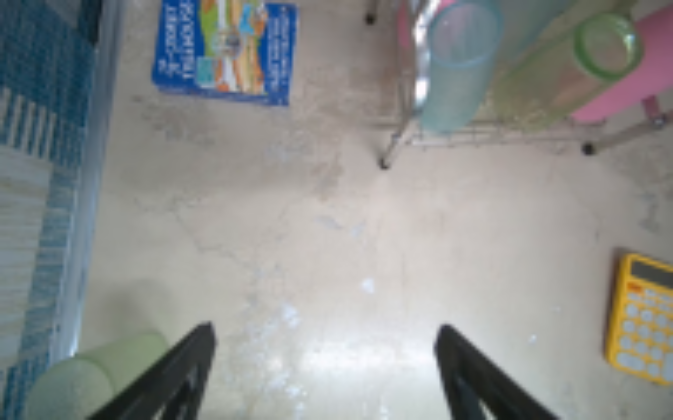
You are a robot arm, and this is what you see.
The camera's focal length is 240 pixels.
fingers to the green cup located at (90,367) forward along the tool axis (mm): 65
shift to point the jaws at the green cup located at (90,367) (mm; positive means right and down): -203, 127
